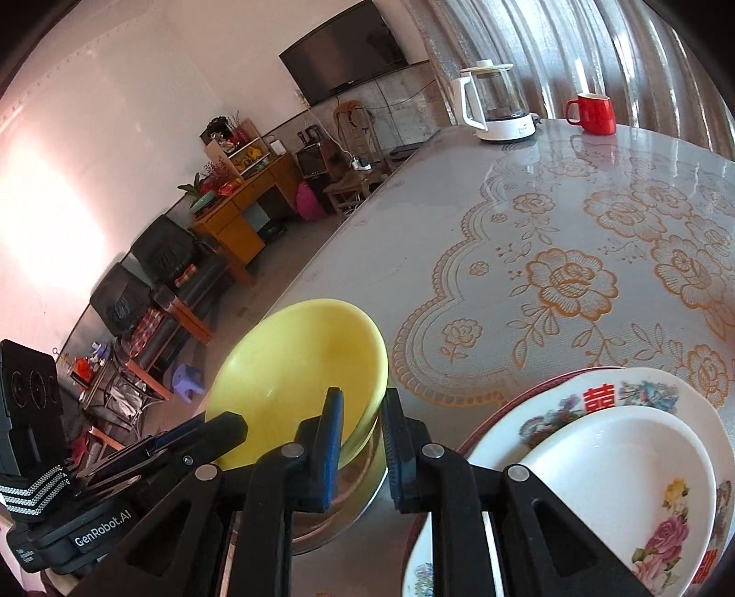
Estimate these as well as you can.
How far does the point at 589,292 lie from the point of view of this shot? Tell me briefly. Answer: Approximately 18.1 cm.
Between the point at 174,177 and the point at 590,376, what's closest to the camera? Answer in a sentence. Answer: Pretty sure it's the point at 590,376.
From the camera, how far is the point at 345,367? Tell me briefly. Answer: Roughly 16.5 cm.
